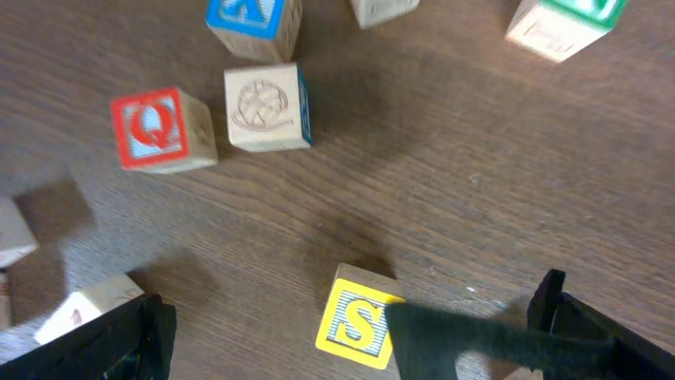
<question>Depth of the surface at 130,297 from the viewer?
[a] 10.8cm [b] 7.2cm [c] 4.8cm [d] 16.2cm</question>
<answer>[d] 16.2cm</answer>
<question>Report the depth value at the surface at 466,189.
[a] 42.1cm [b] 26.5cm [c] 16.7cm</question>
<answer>[c] 16.7cm</answer>
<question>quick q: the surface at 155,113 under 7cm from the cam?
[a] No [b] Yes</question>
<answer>[a] No</answer>
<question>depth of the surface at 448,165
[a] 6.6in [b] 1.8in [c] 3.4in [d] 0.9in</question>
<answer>[a] 6.6in</answer>
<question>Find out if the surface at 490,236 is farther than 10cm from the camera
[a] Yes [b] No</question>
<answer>[a] Yes</answer>
